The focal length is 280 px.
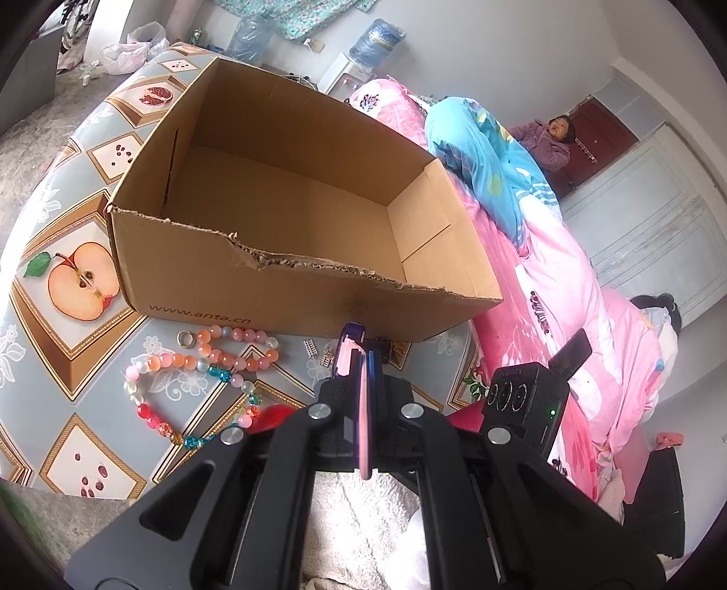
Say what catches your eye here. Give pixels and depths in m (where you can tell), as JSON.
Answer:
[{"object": "desk", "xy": [86, 213]}, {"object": "bead necklace", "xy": [200, 385]}, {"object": "bed", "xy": [568, 290], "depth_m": 0.534}, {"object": "cardboard box", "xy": [290, 213], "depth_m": 0.292}]

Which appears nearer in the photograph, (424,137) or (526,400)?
(526,400)

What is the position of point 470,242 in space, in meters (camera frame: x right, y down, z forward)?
(0.112, -0.051, 0.283)

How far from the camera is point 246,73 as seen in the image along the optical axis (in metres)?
0.20

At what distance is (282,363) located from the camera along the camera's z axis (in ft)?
0.70

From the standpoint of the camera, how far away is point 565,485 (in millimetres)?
41

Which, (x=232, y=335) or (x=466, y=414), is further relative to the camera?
(x=466, y=414)

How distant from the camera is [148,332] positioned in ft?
0.51

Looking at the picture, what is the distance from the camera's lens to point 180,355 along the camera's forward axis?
159 mm

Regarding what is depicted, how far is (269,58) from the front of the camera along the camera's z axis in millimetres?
1431

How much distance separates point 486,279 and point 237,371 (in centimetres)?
23.9

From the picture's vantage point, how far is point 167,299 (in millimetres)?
143

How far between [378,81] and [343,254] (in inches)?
33.75

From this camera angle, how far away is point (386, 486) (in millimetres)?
224

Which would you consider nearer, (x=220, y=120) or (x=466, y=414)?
(x=220, y=120)

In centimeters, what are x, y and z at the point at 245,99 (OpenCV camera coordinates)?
(-12.6, -20.0, 22.3)

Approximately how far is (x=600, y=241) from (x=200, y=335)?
119.85 inches

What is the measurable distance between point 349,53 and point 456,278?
205.0cm
